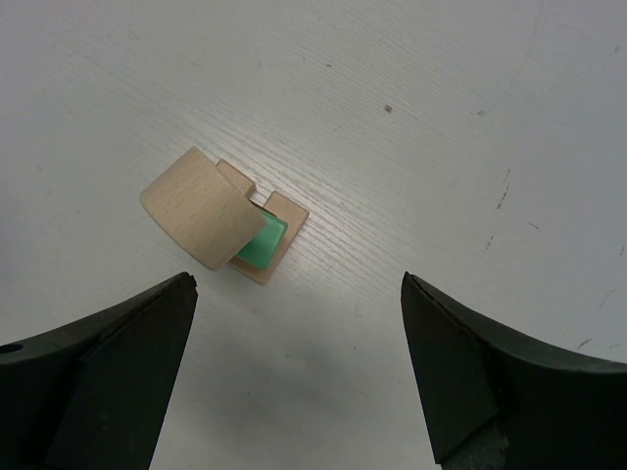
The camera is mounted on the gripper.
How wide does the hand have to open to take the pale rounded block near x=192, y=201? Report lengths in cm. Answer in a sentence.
Width-wise, the pale rounded block near x=192, y=201 comes in at 2.8cm.

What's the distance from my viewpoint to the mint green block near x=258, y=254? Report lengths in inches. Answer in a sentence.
The mint green block near x=258, y=254 has a depth from the camera of 8.6in.

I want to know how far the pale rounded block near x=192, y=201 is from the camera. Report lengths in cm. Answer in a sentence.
The pale rounded block near x=192, y=201 sits 13.6cm from the camera.

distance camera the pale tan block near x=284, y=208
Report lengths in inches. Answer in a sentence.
From the viewpoint of this photo, the pale tan block near x=284, y=208 is 10.5in away.

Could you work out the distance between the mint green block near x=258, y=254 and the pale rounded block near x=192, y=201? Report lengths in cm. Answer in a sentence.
The pale rounded block near x=192, y=201 lies at a distance from the mint green block near x=258, y=254 of about 8.5cm.

